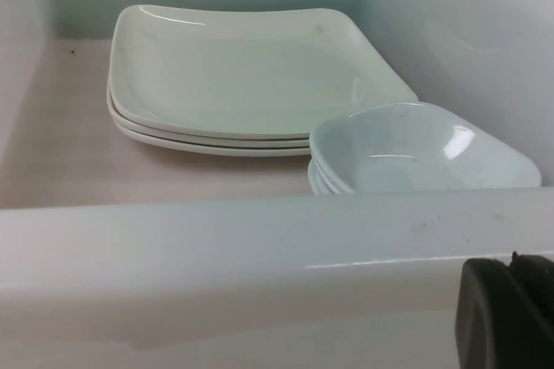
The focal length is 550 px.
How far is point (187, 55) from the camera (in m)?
0.510
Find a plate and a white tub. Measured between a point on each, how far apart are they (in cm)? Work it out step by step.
Plate: pixel (226, 75), depth ≈ 49.0 cm
White tub: pixel (283, 279), depth ≈ 13.1 cm
Difference across the image ≈ 11.8 cm
Depth difference = 49.0 - 13.1 = 35.9 cm
Distance = sqrt(difference across the image^2 + depth difference^2) = sqrt(11.8^2 + 35.9^2) = 37.8 cm
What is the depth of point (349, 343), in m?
0.152
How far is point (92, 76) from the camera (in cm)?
49.8
